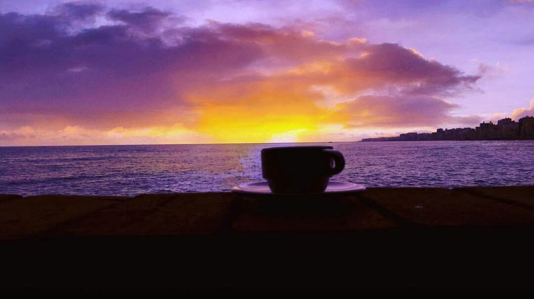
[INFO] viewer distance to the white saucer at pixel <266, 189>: 45.2 centimeters
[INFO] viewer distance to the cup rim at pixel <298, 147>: 40.4 centimeters
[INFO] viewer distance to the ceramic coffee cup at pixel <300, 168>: 40.9 centimeters
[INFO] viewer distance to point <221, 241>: 32.1 centimeters
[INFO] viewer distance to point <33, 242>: 32.2 centimeters
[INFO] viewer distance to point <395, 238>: 32.5 centimeters
